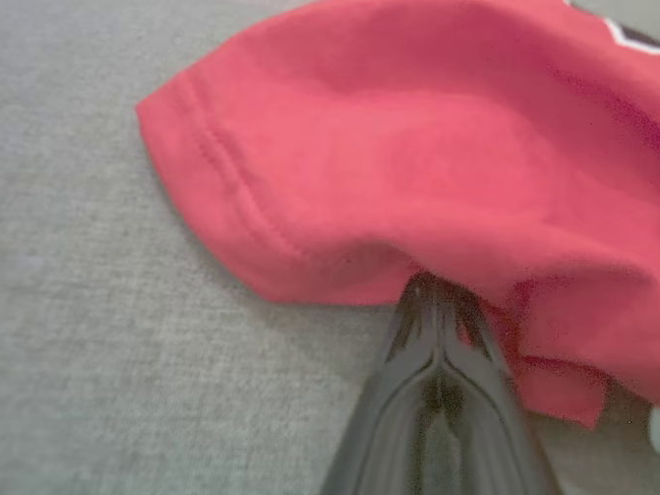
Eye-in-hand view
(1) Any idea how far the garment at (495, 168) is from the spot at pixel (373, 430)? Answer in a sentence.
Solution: The 3D distance between the garment at (495, 168) and the spot at pixel (373, 430) comes to 7.1 centimeters.
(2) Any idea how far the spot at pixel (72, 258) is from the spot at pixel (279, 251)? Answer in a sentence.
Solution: The 3D distance between the spot at pixel (72, 258) and the spot at pixel (279, 251) comes to 4.8 centimeters.
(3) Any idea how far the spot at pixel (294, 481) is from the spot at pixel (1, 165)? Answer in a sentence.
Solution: The 3D distance between the spot at pixel (294, 481) and the spot at pixel (1, 165) comes to 10.9 centimeters.
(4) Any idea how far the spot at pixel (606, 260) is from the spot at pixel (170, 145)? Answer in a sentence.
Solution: The 3D distance between the spot at pixel (606, 260) and the spot at pixel (170, 145) comes to 10.9 centimeters.
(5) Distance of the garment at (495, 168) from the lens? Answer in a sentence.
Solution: The estimated depth of the garment at (495, 168) from the camera is 11.1 centimeters.
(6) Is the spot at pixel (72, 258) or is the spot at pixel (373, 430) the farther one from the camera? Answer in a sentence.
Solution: In terms of distance to the camera, between the spot at pixel (72, 258) and the spot at pixel (373, 430) the larger belongs to the spot at pixel (72, 258).
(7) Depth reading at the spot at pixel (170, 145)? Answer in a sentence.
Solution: Measured from the camera, the spot at pixel (170, 145) is 13.5 centimeters away.
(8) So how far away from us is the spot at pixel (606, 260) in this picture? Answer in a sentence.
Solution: The spot at pixel (606, 260) appears at a camera distance of 7.6 centimeters.
